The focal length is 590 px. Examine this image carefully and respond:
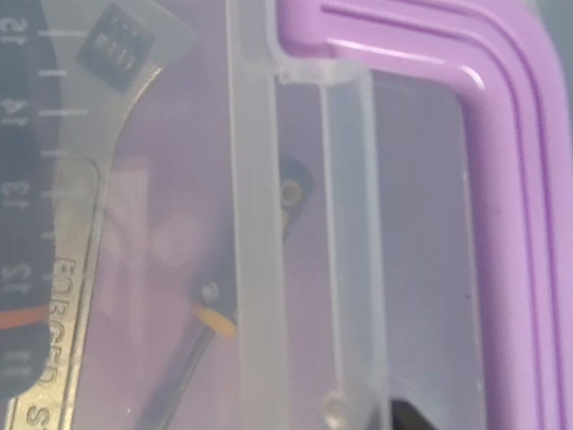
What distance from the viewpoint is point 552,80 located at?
0.094 metres

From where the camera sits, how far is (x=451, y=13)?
0.289ft

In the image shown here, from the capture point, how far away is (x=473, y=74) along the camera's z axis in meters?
0.090

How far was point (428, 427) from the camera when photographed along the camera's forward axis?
10.1cm

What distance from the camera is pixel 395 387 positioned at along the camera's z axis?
11.1cm
